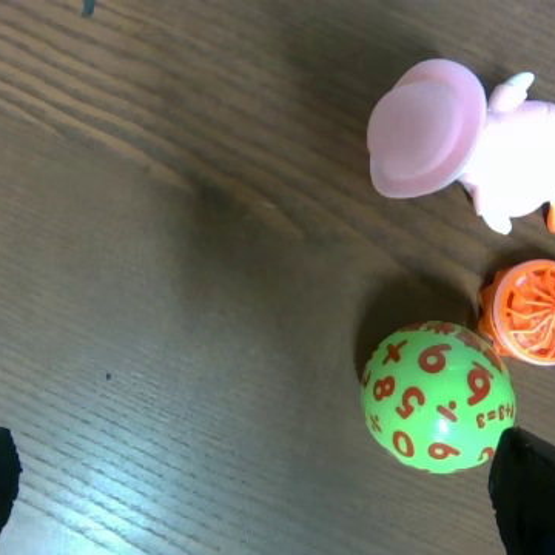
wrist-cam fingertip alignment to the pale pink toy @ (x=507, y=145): 12.5 cm right, then 2.5 cm up
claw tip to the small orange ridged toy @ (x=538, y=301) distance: 20.8 cm
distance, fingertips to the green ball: 12.9 cm
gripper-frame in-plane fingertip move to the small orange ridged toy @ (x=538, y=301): 14.4 cm right, then 4.5 cm down
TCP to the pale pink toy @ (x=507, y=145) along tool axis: 16.9 cm
